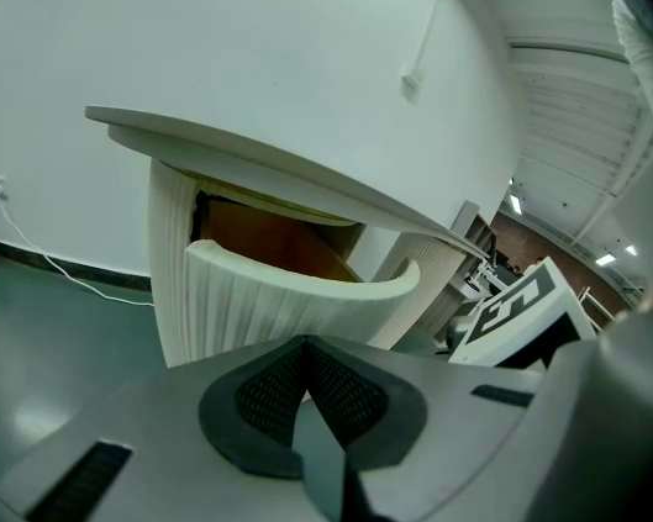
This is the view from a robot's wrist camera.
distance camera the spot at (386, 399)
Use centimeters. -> 6.1
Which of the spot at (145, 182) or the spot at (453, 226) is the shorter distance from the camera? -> spot at (145, 182)
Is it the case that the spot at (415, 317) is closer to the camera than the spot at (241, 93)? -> Nope.
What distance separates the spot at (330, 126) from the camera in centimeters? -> 61.0
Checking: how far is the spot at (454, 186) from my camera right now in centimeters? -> 111.7
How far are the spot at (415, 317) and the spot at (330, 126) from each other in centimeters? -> 87.4
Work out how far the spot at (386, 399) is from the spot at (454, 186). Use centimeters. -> 147.3
